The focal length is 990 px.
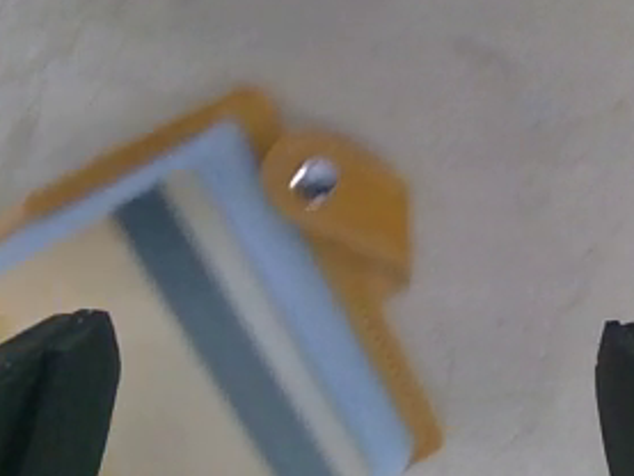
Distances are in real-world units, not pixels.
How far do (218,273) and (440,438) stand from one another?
78 mm

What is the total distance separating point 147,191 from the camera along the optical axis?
0.212 metres

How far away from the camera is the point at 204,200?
0.703ft

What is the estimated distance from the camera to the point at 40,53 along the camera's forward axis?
0.219 m

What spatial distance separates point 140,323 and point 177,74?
0.185 ft

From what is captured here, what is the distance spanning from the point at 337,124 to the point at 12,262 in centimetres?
7.9

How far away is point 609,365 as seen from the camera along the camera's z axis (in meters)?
0.140

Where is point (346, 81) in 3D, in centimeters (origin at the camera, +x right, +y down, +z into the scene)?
(0.8, -3.8, 23.5)

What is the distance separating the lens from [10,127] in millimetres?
220

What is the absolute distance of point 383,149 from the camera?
241mm

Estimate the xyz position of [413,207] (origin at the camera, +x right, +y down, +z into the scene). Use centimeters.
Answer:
(2.4, -0.8, 24.5)

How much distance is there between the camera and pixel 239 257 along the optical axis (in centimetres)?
21.9

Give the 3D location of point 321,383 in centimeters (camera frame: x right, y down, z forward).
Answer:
(0.2, 3.3, 22.8)

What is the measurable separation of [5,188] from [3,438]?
0.119 m

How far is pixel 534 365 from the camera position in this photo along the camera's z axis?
26.0cm

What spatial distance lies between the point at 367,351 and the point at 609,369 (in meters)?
0.102

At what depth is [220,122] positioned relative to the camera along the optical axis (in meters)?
0.222

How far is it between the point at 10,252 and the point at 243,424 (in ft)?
0.205
